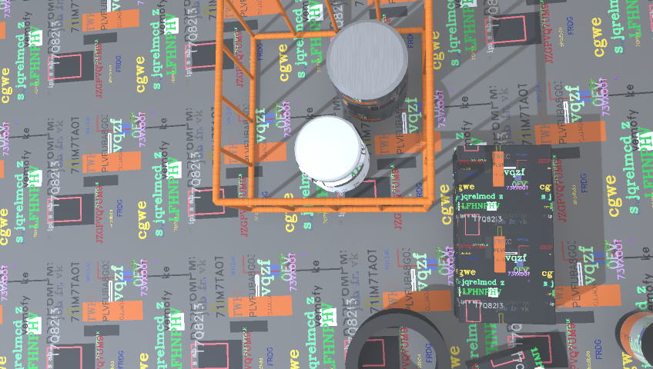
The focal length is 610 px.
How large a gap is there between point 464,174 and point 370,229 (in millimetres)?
123

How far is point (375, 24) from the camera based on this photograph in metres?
0.547

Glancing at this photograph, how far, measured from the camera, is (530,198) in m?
0.558

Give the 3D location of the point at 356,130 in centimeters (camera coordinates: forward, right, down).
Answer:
(56.9, 2.8, -5.1)

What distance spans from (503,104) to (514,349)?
249mm

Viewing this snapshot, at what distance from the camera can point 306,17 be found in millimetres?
671

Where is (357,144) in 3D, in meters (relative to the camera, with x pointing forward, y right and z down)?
(0.549, 0.028, -0.036)

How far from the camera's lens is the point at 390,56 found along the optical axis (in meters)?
0.543

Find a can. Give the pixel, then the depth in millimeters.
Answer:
[369,69], 544 millimeters

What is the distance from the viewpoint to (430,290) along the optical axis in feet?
2.053

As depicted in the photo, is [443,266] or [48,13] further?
[48,13]

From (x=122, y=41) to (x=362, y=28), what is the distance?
30.5 cm

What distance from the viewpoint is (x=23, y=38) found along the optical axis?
71.3 cm

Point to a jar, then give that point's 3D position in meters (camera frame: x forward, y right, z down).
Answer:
(332, 154), at (0.551, 0.005, -0.027)

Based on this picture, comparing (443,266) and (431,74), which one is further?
(443,266)

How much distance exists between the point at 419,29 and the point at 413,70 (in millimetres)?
43

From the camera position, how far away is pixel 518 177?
1.841ft

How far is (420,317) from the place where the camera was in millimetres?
594

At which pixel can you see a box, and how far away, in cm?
(503, 234), 55.8 cm

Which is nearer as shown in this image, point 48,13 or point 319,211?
point 319,211
